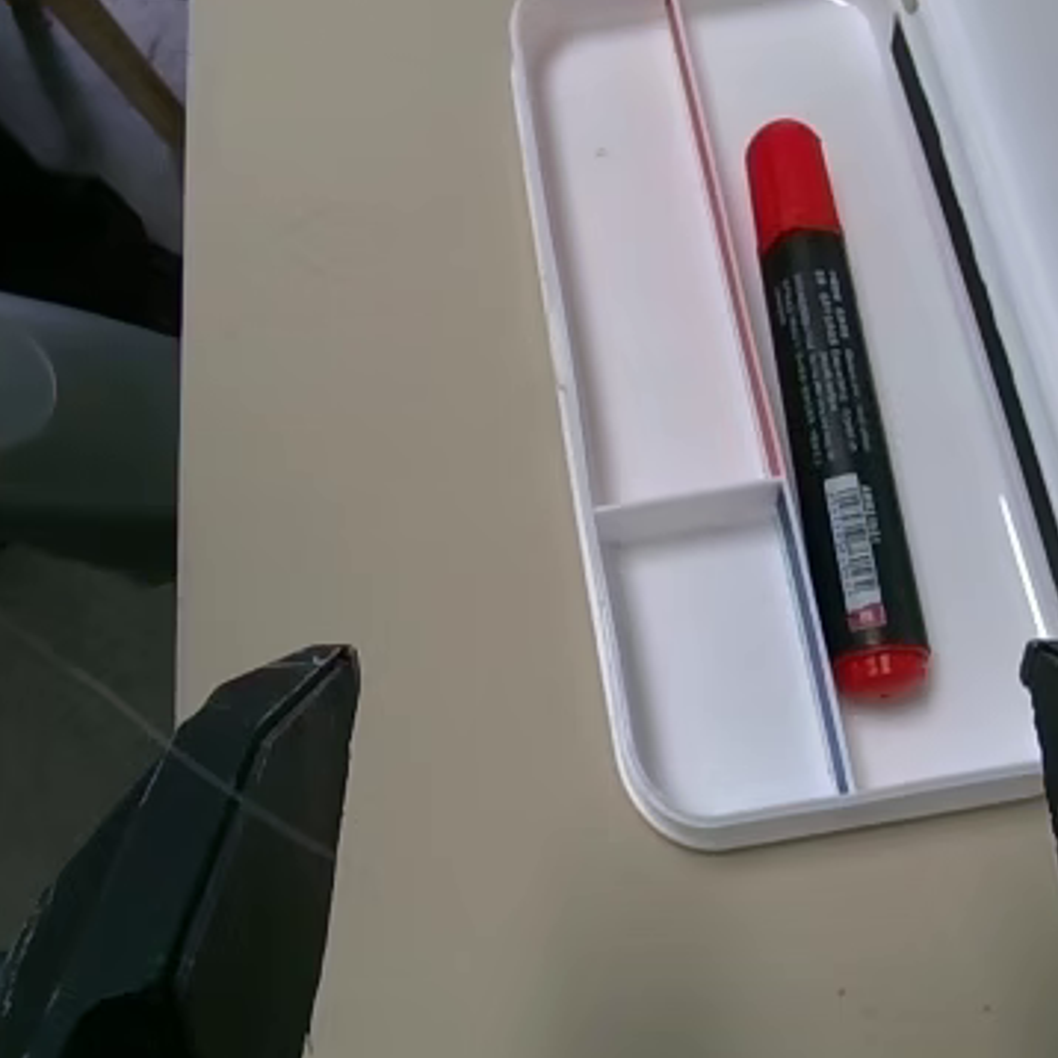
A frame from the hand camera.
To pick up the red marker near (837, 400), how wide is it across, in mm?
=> 18
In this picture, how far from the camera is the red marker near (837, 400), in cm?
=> 22.0
